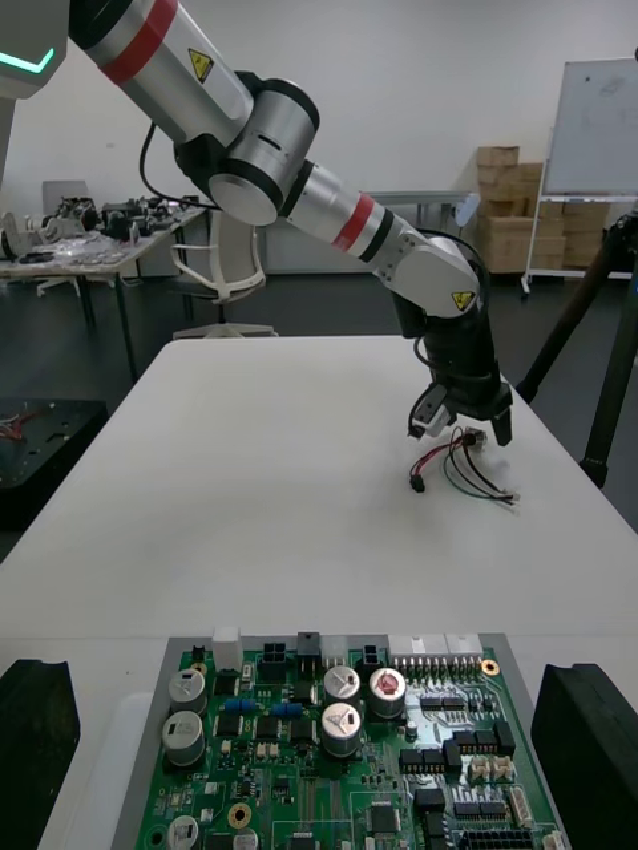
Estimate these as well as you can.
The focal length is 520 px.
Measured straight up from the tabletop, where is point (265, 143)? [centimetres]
40.4cm

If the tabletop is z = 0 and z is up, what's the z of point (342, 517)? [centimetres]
0.0cm

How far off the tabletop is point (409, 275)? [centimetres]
26.8cm

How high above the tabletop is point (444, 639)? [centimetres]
15.4cm

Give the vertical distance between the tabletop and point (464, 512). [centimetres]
0.0cm

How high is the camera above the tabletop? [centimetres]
38.6cm

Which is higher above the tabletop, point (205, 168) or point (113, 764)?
Point (205, 168)

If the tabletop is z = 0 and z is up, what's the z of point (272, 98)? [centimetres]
44.5cm

